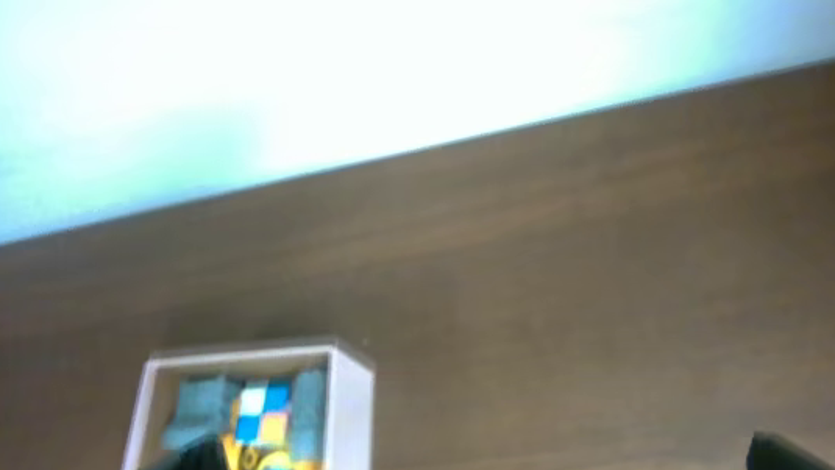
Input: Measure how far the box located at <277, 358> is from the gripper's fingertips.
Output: about 0.414 m
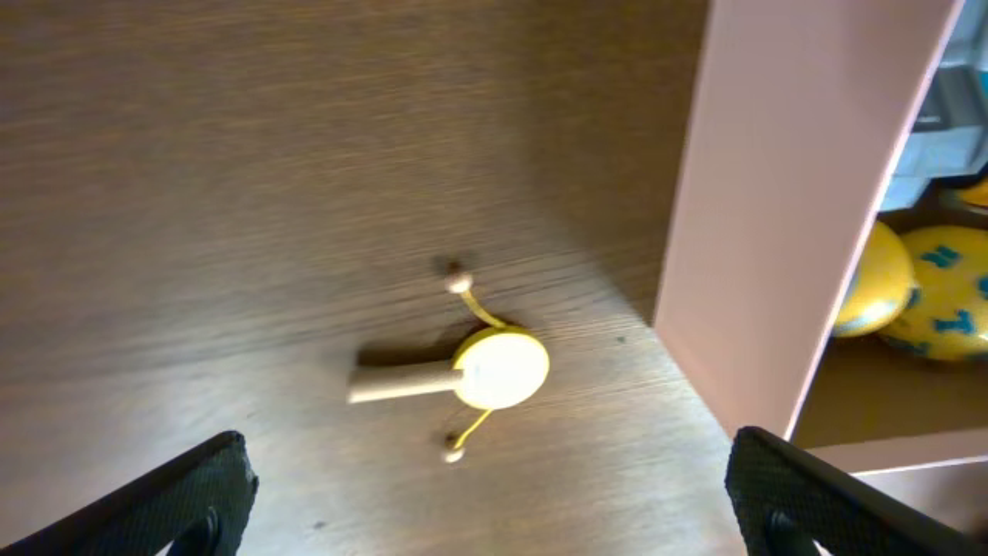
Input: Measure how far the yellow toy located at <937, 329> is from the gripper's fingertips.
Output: about 0.236 m
